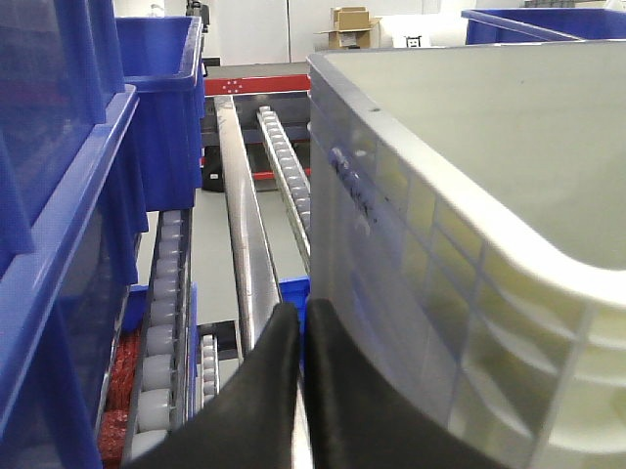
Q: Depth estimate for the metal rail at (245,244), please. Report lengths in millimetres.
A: 508 mm
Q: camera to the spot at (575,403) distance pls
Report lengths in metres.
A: 0.126 m
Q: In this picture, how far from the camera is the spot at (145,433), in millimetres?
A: 326 mm
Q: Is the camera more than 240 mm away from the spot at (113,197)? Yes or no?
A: yes
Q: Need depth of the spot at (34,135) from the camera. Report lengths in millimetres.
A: 262 mm
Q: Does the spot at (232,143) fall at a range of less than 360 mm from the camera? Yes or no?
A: no
